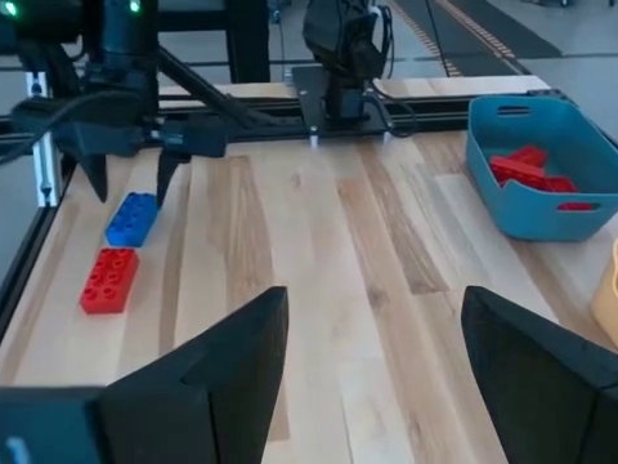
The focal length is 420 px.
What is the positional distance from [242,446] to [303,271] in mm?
349

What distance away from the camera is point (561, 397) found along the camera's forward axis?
0.205 ft

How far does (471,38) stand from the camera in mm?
3168

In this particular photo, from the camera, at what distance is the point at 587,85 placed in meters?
2.644

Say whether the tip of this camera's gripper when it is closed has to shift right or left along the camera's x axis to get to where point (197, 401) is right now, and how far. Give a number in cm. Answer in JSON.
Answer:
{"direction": "left", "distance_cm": 3.3}

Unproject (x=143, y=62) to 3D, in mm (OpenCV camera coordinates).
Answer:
(-143, -147, 368)

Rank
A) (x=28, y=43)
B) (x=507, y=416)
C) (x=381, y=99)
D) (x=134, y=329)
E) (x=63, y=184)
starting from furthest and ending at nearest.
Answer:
(x=381, y=99) > (x=63, y=184) > (x=134, y=329) > (x=28, y=43) > (x=507, y=416)

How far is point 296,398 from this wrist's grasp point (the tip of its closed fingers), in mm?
249

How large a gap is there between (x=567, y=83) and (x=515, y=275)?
2914 mm

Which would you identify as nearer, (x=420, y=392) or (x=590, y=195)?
(x=420, y=392)

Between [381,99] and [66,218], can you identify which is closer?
[66,218]

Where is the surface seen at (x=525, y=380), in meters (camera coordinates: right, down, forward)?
(0.040, 0.027, 0.073)

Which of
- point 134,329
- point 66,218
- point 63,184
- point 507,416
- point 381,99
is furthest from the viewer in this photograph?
point 381,99

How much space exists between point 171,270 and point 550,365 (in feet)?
1.312

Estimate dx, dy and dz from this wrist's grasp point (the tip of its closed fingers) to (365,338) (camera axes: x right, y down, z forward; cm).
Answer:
(3.2, 7.6, 26.0)

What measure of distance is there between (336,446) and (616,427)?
0.284 metres

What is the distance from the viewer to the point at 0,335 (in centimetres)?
37.0

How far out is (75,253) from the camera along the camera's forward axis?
0.439 metres

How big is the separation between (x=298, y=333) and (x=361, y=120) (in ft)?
1.128

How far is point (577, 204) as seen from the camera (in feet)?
1.331

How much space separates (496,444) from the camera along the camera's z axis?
11.87 inches

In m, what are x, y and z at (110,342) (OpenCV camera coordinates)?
(-0.169, 0.094, 0.365)

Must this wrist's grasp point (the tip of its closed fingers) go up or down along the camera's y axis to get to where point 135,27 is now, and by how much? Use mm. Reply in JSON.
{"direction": "up", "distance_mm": 188}

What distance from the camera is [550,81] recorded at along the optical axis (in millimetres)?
2680

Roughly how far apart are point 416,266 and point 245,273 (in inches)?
6.91

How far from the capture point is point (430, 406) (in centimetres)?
32.3

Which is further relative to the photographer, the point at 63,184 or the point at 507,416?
the point at 63,184
